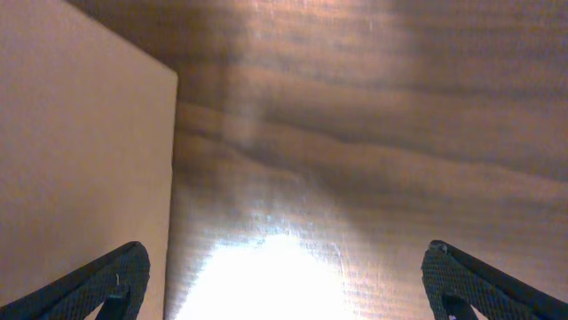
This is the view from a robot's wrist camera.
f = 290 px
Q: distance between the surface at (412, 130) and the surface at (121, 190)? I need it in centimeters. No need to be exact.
12 cm
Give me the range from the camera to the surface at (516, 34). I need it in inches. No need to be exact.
5 in
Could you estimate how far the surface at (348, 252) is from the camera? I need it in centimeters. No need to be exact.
14 cm
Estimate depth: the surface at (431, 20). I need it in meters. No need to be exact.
0.13 m
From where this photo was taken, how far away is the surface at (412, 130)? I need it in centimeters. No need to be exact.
13 cm
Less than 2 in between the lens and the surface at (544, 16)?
no
